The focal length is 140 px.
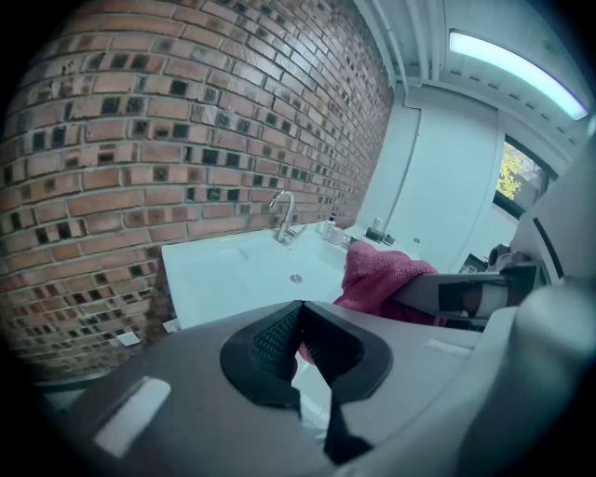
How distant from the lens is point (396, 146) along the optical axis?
1.304 metres

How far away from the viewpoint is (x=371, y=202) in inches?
62.93

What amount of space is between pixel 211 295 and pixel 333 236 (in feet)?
2.366

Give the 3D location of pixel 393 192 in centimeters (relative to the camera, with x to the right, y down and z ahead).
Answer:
(108.9, -51.3, 142.2)

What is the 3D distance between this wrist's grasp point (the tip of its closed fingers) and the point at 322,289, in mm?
453

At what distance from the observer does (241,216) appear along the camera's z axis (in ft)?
1.767

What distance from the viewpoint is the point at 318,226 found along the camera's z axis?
0.996m

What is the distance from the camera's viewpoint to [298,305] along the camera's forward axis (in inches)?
3.88

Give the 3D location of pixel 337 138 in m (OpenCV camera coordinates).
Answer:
(0.231, -0.602, 0.744)

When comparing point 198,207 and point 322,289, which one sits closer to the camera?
point 198,207

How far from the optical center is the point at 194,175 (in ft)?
1.118

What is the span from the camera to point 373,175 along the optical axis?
5.015ft

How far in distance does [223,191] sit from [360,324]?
51.4 centimetres

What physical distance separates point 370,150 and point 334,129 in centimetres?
73.0

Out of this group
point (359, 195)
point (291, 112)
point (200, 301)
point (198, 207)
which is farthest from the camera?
point (359, 195)

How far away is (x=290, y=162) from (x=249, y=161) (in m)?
0.204

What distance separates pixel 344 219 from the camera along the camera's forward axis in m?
1.422

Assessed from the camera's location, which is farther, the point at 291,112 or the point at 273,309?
the point at 291,112

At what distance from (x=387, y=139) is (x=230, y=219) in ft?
6.328

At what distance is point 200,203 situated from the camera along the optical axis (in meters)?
0.394

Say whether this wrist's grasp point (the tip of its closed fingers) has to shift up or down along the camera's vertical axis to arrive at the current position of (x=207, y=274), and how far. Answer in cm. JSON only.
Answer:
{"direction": "down", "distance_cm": 6.0}

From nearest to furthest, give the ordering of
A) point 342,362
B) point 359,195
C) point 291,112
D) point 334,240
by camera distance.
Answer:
point 342,362 < point 291,112 < point 334,240 < point 359,195

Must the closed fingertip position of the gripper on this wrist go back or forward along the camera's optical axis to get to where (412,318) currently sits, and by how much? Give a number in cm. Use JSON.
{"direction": "back", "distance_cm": 2.5}

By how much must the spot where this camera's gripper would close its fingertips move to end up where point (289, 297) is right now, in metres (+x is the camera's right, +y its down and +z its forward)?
(-0.043, 0.148, 0.328)

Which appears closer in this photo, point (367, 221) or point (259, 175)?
point (259, 175)

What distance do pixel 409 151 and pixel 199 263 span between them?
81.69 inches

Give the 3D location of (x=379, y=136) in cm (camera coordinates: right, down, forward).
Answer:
(86.9, -109.2, 122.2)
